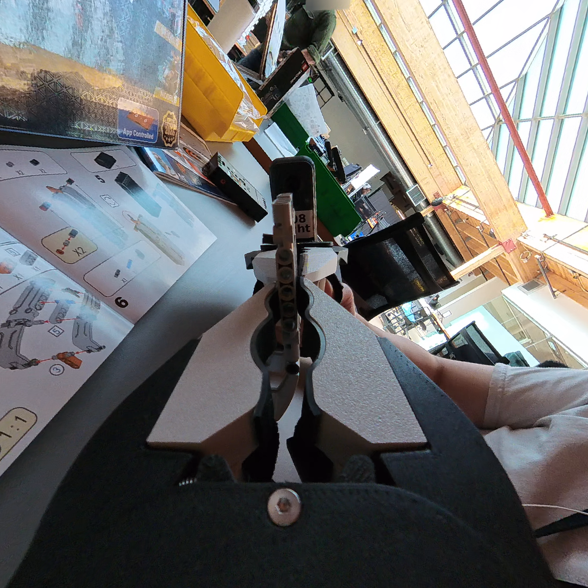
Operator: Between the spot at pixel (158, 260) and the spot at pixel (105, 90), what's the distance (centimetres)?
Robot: Around 11.8 cm.
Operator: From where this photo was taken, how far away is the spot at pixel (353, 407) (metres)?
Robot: Its depth is about 0.070 m.
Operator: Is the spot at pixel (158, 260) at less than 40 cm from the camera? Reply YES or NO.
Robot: YES
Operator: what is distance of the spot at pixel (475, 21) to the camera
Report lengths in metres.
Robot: It's about 5.254 m away.
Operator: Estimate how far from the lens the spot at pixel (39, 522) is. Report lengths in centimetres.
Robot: It's roughly 10.0 cm from the lens.
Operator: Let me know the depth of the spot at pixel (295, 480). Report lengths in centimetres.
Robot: That's 21.4 cm.
